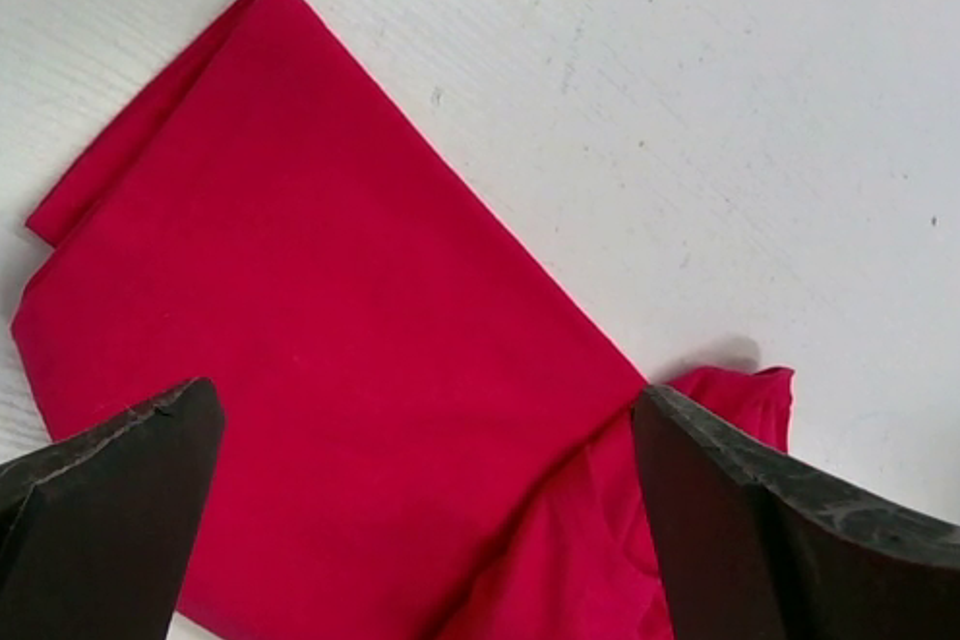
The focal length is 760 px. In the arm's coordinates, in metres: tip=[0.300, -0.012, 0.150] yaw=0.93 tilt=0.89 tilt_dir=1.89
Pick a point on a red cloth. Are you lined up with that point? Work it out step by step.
Red cloth: at (260, 231)
Going straight down, the gripper lands at: (210, 302)
Error right in the image ≈ 0.018 m
Error up in the image ≈ 0.023 m
Image right, in the arm's axes = (cos(yaw), sin(yaw)) = (cos(0.93), sin(0.93)) = (0.598, 0.802)
Image up, in the arm's axes = (-sin(yaw), cos(yaw)) = (-0.802, 0.598)
Move = error right × image right + error up × image up = 0.018 × (0.598, 0.802) + 0.023 × (-0.802, 0.598) = (-0.008, 0.028) m
Goal = tip + move = (0.300, -0.012) + (-0.008, 0.028) = (0.292, 0.016) m
Length of the move = √((-0.008)² + 0.028²) = 0.029 m
Lined up (within 0.02 m)? 0.029 ≥ 0.02, so no
